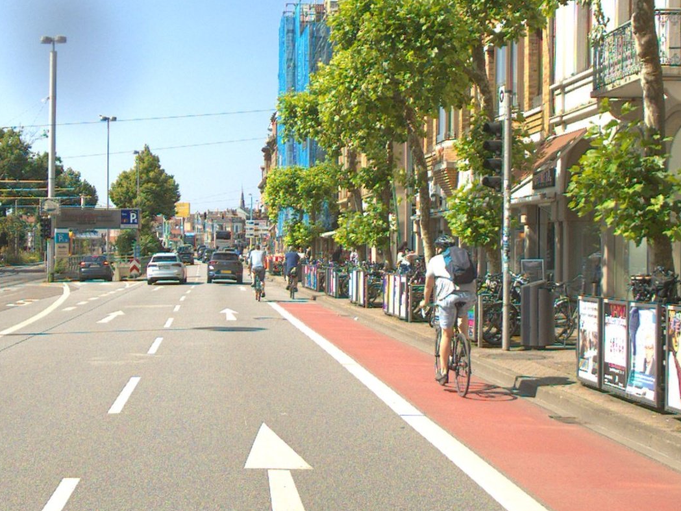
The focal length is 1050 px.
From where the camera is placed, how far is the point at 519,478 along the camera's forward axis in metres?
7.34

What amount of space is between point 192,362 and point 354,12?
31.0ft

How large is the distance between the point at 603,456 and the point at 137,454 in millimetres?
3620

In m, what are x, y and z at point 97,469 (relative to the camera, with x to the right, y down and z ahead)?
(-1.72, 1.45, 7.35)

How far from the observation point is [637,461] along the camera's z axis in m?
8.28

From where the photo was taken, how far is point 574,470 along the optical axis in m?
7.73

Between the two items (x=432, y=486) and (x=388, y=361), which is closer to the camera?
(x=432, y=486)

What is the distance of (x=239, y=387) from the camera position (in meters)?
12.0

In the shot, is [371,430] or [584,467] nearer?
[584,467]

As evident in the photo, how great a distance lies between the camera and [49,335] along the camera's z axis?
20.1 m

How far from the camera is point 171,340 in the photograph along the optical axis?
60.3 feet

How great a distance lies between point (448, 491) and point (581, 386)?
17.6 ft

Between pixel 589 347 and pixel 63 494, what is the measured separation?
6.98 metres

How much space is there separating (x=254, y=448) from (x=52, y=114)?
51037mm

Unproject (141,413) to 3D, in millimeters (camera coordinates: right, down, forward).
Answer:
(-1920, 1452, 10007)

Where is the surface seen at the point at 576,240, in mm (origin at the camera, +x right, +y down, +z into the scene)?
(5699, -350, 26026)

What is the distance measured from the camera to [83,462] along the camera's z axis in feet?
24.8

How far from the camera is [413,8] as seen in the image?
19.7 metres

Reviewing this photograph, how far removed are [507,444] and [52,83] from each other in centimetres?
5157

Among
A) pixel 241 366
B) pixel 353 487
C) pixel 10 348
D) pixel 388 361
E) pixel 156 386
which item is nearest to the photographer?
pixel 353 487

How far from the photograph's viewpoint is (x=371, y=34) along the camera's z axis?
19.8 meters

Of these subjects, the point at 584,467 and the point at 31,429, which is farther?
the point at 31,429

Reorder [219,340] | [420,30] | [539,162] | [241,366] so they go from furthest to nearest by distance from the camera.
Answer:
[539,162] → [420,30] → [219,340] → [241,366]
